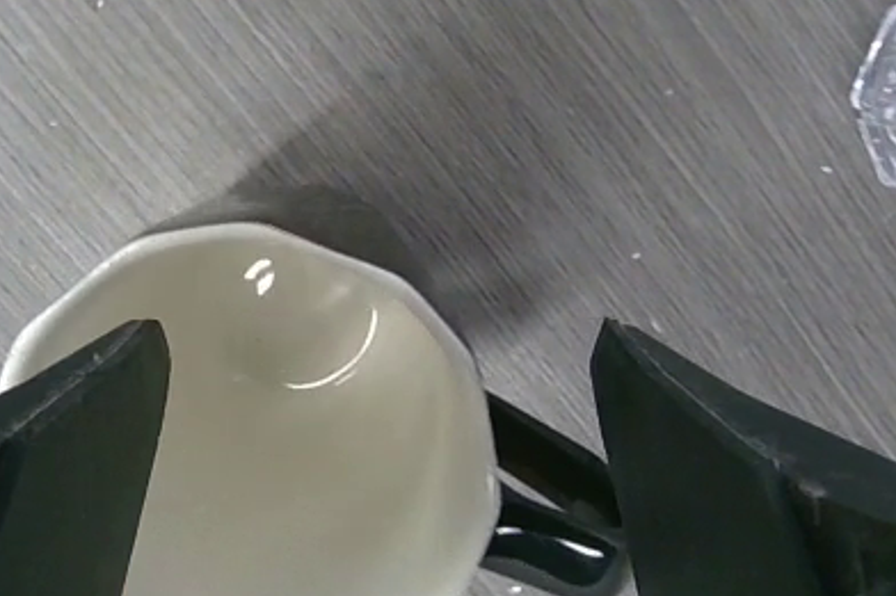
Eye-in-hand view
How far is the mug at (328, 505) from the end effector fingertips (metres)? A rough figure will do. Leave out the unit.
0.05
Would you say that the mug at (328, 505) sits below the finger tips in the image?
yes
